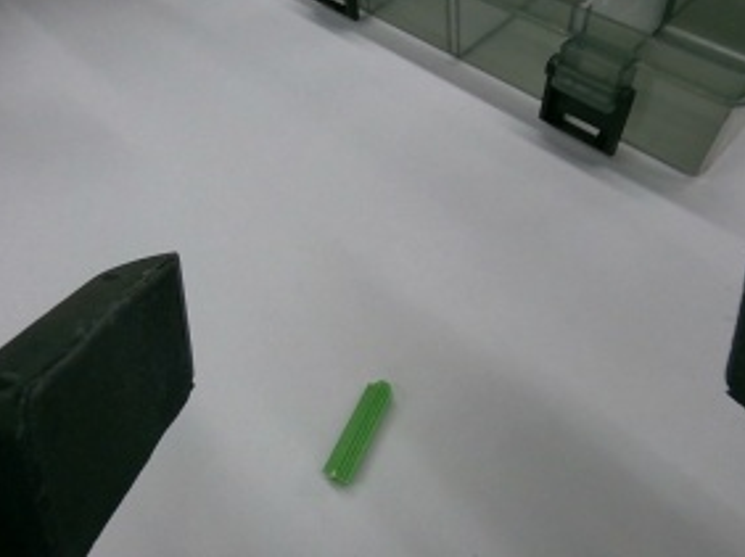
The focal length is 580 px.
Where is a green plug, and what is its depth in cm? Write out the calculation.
Location: (357, 434)
Opposite edges: (333, 485), (385, 381)
Size in the image = √((385 - 333)² + (485 - 381)²) = 116 px
Actual size ≈ 2.6 cm
Depth = focal length × actual size / size in the image = 580 × 2.6 / 116 = 13.0 cm
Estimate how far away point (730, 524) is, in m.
0.119
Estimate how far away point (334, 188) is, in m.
0.185
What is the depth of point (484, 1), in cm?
18.2
